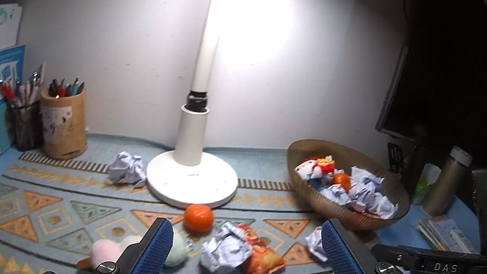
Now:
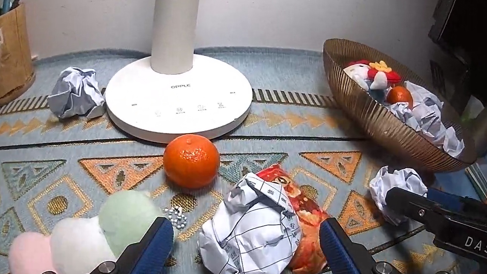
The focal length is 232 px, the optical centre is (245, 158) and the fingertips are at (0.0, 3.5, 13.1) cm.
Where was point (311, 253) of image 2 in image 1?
[258, 266]
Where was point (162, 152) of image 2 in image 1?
[183, 212]
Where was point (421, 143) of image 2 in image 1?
[345, 212]
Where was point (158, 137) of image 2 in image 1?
[180, 204]
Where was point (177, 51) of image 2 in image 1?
[192, 151]
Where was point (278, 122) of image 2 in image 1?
[252, 201]
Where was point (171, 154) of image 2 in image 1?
[188, 213]
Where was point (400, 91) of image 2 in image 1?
[340, 176]
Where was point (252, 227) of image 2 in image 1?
[225, 245]
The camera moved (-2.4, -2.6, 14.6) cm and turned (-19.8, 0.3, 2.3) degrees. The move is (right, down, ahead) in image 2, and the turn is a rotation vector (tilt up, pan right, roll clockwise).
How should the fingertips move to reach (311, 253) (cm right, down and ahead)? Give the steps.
In image 1: (258, 266)
Lens distortion: too large to triangulate
Depth by eye ~ 13.1 cm
Right of the camera ~ 4.1 cm
Down from the camera ~ 5.8 cm
Offset = (right, down, depth) - fingertips = (4.1, 5.8, 13.1) - (0.0, 3.5, 13.1) = (4.1, 2.3, 0.0) cm
Would closing now pinch that exact spot? no
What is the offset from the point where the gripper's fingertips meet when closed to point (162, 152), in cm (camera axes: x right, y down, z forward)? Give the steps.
In image 1: (183, 212)
Lens distortion: too large to triangulate
Depth by eye ~ 18.4 cm
Right of the camera ~ -6.8 cm
Down from the camera ~ -0.5 cm
Offset = (right, down, depth) - fingertips = (-6.8, -0.5, 18.4) - (0.0, 3.5, 13.1) = (-6.8, -4.0, 5.3) cm
Would closing now pinch that exact spot? no
